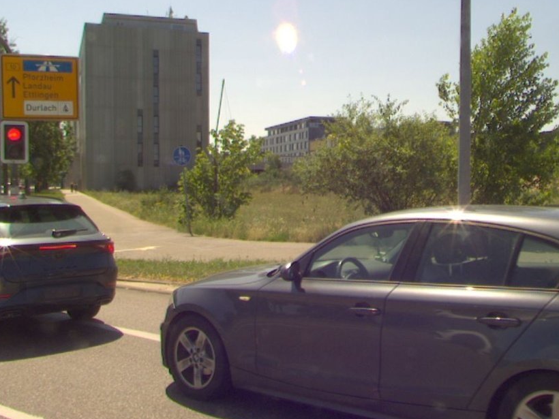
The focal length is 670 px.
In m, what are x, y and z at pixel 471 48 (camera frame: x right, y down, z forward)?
(2.94, -2.37, 9.98)

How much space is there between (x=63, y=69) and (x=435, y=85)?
32.0 feet

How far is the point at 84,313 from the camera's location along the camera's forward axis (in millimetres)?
7986

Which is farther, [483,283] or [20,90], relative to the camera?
[20,90]

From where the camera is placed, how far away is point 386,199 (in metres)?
19.2

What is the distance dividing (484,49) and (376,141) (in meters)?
4.36

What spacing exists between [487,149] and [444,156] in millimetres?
1169

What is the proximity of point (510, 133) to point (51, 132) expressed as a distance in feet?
95.4

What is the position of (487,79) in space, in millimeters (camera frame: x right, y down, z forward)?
(5777, -3469, 18084)

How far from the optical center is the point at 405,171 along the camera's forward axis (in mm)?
17467

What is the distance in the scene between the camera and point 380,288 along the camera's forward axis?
3.99 m

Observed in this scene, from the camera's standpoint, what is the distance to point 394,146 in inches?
727

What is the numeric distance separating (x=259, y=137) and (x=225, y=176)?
5.74 ft

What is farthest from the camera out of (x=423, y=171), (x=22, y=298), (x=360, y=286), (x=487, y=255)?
(x=423, y=171)

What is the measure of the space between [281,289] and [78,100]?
13.4 meters

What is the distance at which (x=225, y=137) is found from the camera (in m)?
23.1

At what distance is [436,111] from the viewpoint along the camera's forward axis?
18.7m

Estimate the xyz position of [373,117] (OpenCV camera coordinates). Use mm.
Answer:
(2898, -2708, 20157)

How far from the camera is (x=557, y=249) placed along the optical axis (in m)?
3.45

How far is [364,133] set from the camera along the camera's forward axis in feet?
58.6

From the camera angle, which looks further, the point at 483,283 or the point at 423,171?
the point at 423,171

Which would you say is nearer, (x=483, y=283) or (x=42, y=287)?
(x=483, y=283)

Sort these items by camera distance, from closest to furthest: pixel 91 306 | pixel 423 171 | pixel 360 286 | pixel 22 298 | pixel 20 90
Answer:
pixel 360 286 < pixel 22 298 < pixel 91 306 < pixel 20 90 < pixel 423 171
